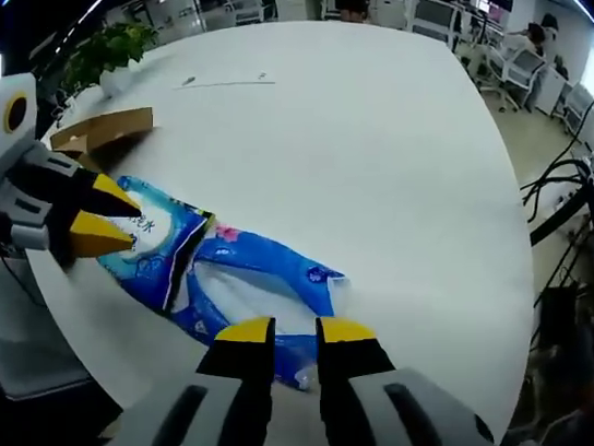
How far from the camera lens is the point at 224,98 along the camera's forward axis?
1.216 ft

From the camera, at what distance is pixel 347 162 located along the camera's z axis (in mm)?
261

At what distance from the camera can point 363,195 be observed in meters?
0.24

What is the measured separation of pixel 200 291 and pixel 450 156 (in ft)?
1.08

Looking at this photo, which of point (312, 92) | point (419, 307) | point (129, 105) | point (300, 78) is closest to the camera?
point (419, 307)

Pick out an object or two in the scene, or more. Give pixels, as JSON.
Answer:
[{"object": "potted plant", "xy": [107, 51]}]

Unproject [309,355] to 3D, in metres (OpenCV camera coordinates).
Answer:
(0.009, 0.090, 0.138)

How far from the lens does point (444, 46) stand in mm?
506

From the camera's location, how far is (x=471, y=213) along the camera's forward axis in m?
0.21

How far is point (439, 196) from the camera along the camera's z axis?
227 millimetres

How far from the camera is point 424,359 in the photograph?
6.00 inches

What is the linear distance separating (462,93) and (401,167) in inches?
12.56

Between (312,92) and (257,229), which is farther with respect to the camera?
(312,92)

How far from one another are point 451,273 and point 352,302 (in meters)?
0.10

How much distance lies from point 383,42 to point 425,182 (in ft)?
1.81

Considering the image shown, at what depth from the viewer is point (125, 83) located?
56.4cm

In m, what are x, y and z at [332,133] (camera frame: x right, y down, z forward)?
(0.048, -0.118, 0.288)

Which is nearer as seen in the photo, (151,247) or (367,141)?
(151,247)
